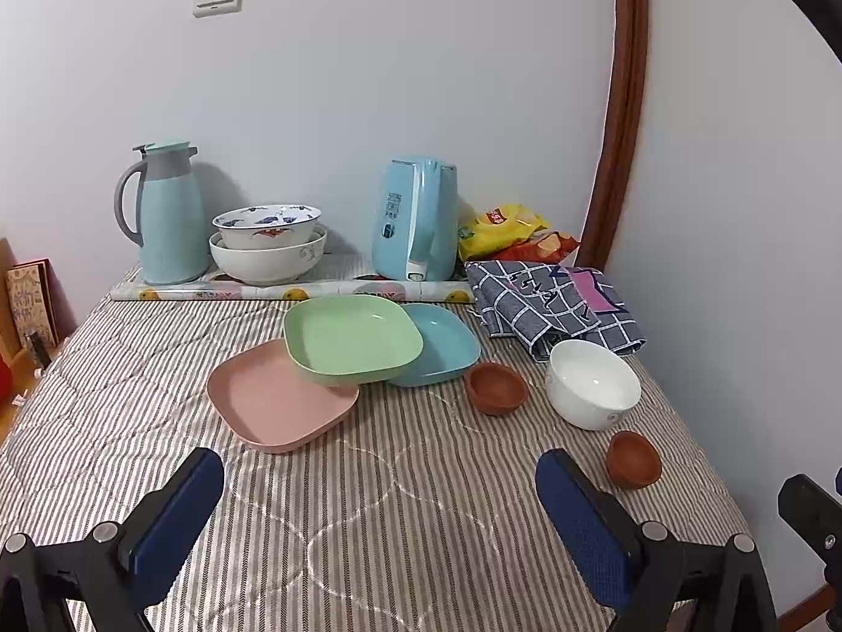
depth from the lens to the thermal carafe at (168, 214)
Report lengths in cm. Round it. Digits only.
51
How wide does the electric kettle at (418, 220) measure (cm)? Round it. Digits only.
13
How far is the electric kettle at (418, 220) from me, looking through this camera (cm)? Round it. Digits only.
50
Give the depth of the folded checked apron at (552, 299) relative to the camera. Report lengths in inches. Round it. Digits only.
21
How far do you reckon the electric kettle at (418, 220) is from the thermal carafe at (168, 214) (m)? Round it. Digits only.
0.40
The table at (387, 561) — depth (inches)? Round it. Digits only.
10
